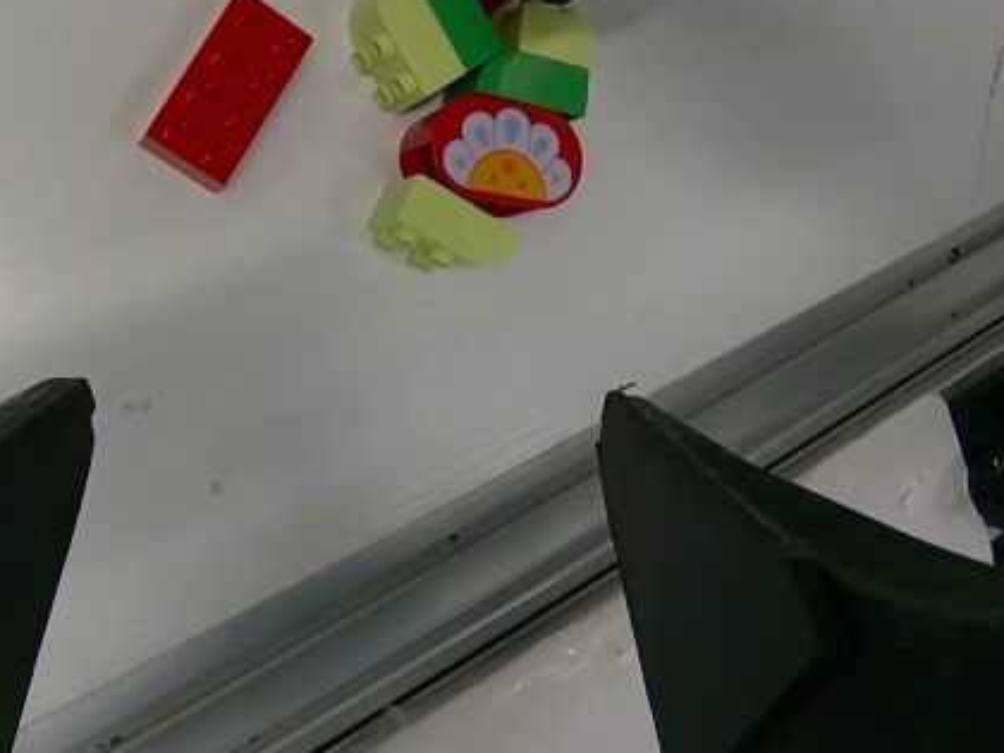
The side of the image the yellow-green lego located at (402, 44) must move toward to reach the red lego located at (211, 120) is the left.
Left/right direction to push the green brick located at (460, 13) to the red lego located at (211, 120): left.
